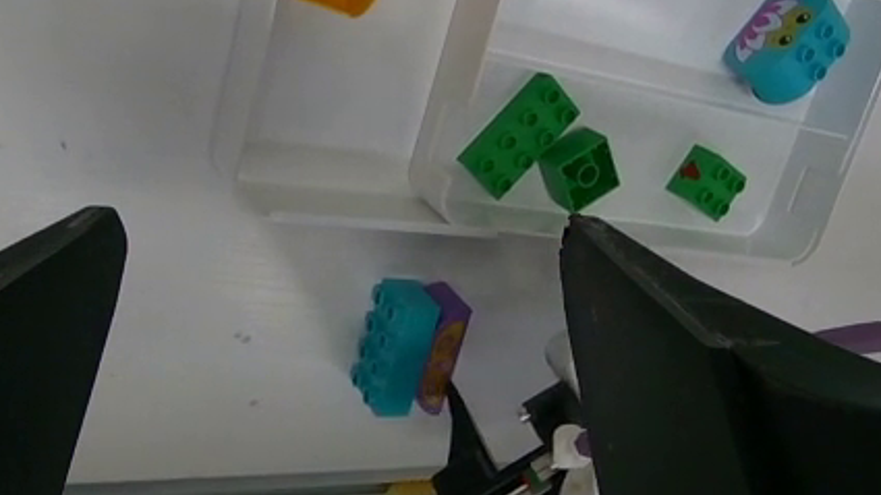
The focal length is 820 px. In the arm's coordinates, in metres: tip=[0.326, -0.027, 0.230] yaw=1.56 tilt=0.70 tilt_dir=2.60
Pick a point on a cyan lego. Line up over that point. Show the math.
Cyan lego: at (790, 42)
Going straight down, the gripper lands at: (150, 37)
Gap right in the picture ~ 0.326 m
Gap up in the picture ~ -0.014 m
Picture right, in the arm's axes = (cos(yaw), sin(yaw)) = (cos(1.56), sin(1.56)) = (0.011, 1.000)
Picture up, in the arm's axes = (-sin(yaw), cos(yaw)) = (-1.000, 0.011)
Move = gap right * picture right + gap up * picture up = 0.326 * (0.011, 1.000) + (-0.014) * (-1.000, 0.011) = (0.018, 0.326) m
New position = tip + move = (0.326, -0.027) + (0.018, 0.326) = (0.344, 0.299) m
Distance to move = sqrt(0.018**2 + 0.326**2) = 0.326 m
Lined up already (within 0.02 m)? 0.326 >= 0.02, so no
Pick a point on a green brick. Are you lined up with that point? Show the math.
Green brick: at (527, 125)
Going straight down, the gripper lands at: (150, 37)
Gap right in the picture ~ 0.181 m
Gap up in the picture ~ -0.053 m
Picture right, in the arm's axes = (cos(yaw), sin(yaw)) = (cos(1.56), sin(1.56)) = (0.011, 1.000)
Picture up, in the arm's axes = (-sin(yaw), cos(yaw)) = (-1.000, 0.011)
Move = gap right * picture right + gap up * picture up = 0.181 * (0.011, 1.000) + (-0.053) * (-1.000, 0.011) = (0.055, 0.180) m
New position = tip + move = (0.326, -0.027) + (0.055, 0.180) = (0.381, 0.153) m
Distance to move = sqrt(0.055**2 + 0.180**2) = 0.188 m
Lined up (within 0.02 m)? 0.188 >= 0.02, so no
